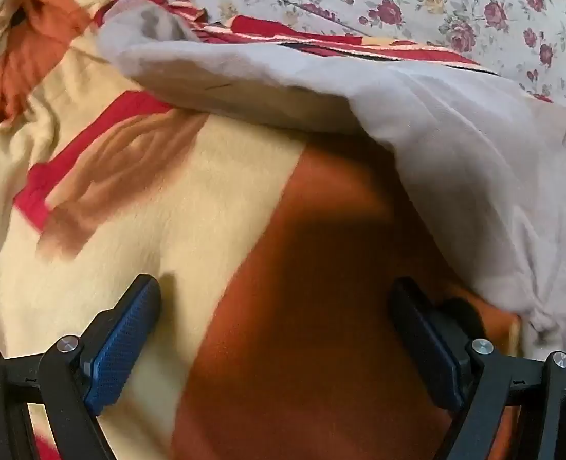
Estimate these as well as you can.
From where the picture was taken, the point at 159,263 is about 13.0 cm away.
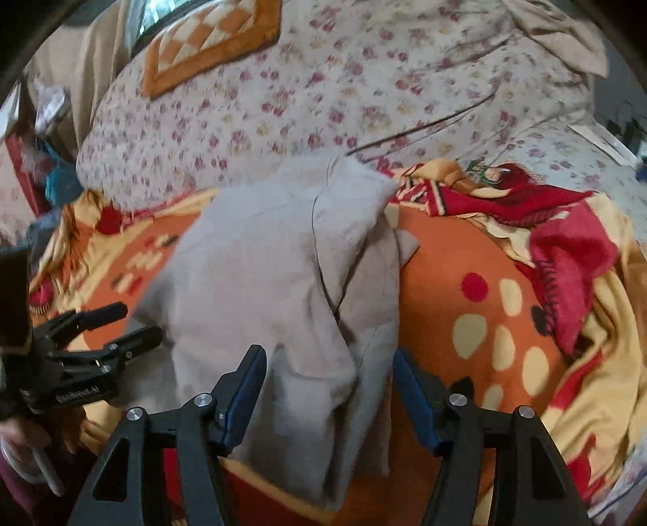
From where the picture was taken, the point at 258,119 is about 39.2 cm away.
